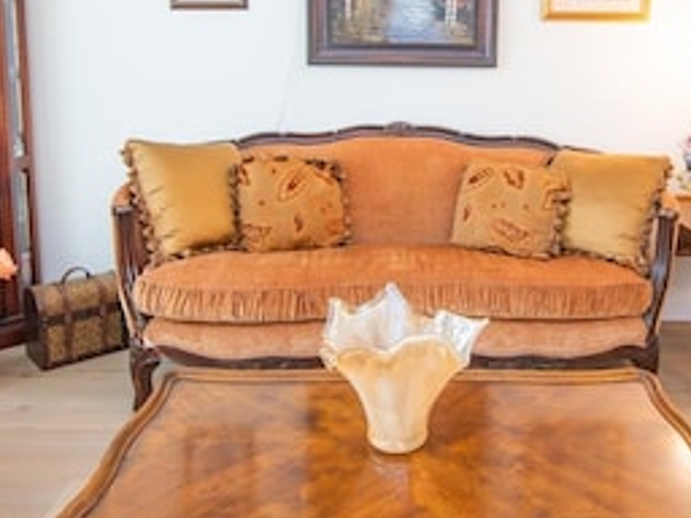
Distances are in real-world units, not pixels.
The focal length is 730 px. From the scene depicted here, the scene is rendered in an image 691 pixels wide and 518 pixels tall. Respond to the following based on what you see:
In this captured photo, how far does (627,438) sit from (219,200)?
5.79 ft

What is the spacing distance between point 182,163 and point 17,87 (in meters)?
0.95

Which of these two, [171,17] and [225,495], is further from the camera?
[171,17]

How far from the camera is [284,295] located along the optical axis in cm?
254

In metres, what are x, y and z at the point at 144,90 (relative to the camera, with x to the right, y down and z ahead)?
(-0.87, -0.76, 3.34)

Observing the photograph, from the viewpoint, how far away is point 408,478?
151cm

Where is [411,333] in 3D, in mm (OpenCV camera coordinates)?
(161, 159, 1703)

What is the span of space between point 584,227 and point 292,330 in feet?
3.66

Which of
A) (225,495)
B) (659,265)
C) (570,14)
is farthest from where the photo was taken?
(570,14)

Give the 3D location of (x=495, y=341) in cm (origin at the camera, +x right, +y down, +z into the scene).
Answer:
(52, 27, 253)

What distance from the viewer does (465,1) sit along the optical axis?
9.91ft

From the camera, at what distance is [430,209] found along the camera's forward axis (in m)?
3.00

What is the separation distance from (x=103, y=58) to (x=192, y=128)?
479 mm

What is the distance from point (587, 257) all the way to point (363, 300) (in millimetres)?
850

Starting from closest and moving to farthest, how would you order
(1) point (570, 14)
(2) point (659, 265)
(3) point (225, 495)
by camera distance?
(3) point (225, 495) < (2) point (659, 265) < (1) point (570, 14)

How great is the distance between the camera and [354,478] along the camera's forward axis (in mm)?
1532

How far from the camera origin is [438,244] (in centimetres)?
293

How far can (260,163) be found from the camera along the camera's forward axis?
287 cm

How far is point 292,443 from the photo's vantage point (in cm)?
167

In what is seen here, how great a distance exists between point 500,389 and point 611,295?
0.83 meters

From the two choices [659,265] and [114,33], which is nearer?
[659,265]

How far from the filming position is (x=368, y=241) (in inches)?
118

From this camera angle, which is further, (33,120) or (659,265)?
(33,120)
